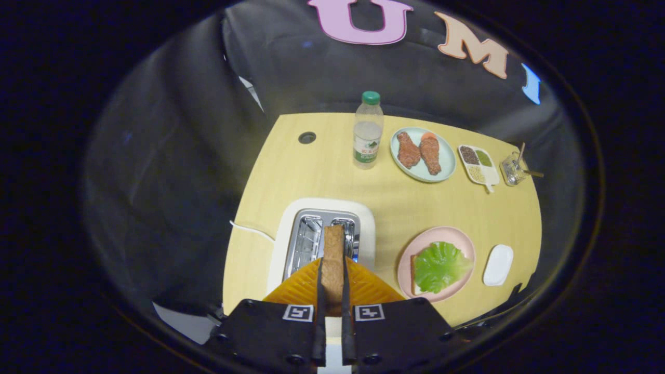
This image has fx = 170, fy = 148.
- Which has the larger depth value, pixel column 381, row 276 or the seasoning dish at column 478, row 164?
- The seasoning dish at column 478, row 164.
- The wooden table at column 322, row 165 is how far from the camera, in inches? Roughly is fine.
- 18 in.
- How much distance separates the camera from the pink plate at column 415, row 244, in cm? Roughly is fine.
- 33 cm.
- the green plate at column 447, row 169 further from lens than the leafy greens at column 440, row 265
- Yes.
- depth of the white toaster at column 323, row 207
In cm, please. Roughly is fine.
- 22 cm.
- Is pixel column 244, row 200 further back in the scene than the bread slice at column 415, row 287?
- Yes.
